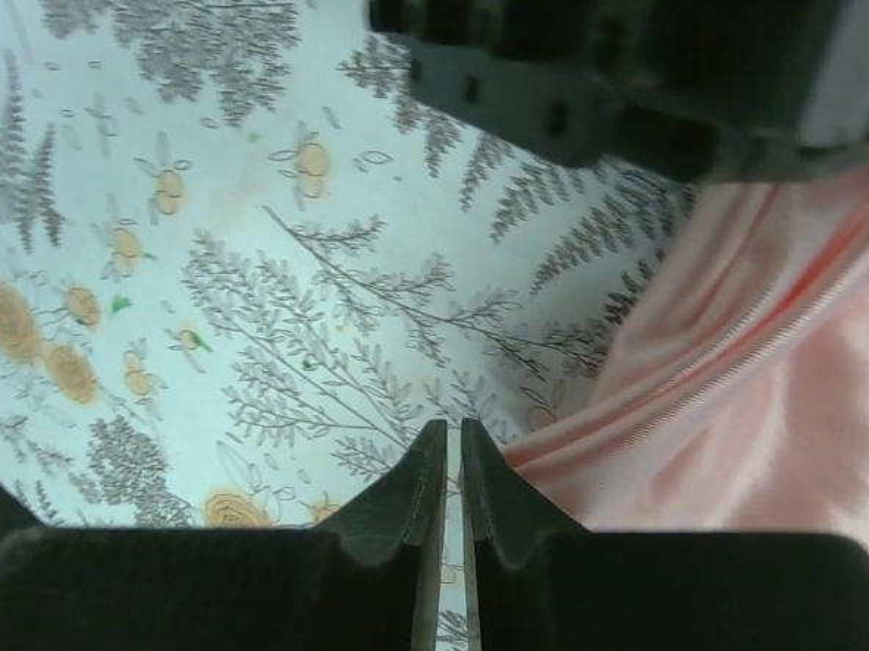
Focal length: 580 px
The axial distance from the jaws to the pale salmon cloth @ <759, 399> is 0.5 centimetres.
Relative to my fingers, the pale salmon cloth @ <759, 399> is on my right.
